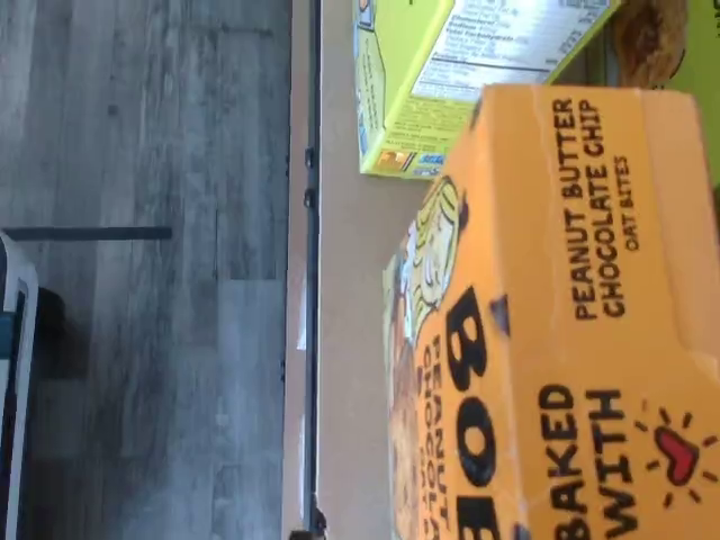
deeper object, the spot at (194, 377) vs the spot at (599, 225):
The spot at (194, 377)
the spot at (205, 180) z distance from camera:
1031 mm
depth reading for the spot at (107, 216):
1000 mm
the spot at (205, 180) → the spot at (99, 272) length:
204 mm
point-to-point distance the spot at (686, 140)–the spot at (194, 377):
887 mm
